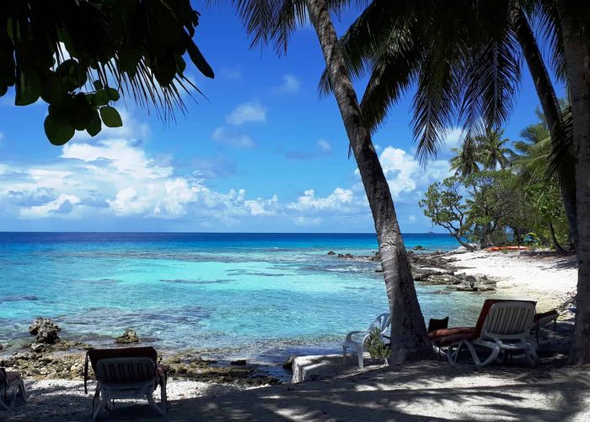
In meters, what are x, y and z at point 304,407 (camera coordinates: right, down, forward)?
(0.08, 1.64, 4.61)

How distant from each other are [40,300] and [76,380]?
13768 mm

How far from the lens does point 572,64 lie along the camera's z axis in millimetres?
5691

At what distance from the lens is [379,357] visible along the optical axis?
24.6 feet

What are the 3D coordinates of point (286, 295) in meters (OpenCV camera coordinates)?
(-0.35, 3.39, 22.11)

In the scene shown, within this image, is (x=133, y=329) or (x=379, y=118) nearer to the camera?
(x=379, y=118)

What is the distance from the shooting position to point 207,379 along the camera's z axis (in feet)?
28.8

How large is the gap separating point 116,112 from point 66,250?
73.2 metres

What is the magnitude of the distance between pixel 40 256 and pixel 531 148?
46749 millimetres

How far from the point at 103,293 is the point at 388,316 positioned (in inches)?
692

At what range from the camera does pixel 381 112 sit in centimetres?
1047

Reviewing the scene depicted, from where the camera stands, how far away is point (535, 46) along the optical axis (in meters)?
8.66

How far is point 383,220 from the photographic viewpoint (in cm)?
677

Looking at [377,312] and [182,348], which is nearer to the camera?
[182,348]

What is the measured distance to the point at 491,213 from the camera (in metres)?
38.7

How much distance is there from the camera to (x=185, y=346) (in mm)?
11961

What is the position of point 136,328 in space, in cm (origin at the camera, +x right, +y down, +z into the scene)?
(-410, 304, 1426)

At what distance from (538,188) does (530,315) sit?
2140 cm

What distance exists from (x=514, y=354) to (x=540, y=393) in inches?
109

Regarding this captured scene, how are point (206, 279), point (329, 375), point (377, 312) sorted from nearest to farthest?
point (329, 375), point (377, 312), point (206, 279)

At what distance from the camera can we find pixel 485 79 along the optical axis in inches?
392

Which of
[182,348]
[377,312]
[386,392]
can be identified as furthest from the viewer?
[377,312]

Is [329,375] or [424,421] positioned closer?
[424,421]
